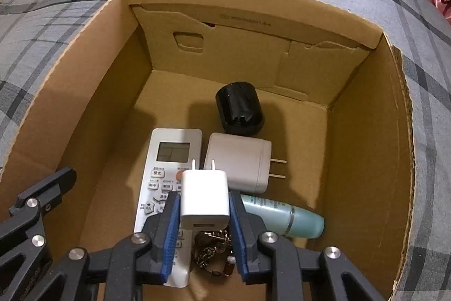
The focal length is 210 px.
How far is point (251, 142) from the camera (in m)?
0.165
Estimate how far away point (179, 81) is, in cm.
22.7
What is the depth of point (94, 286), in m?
0.061
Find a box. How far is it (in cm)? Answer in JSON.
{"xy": [151, 61], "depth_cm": 22.5}
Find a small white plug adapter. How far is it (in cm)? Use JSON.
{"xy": [204, 192], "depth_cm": 11.5}
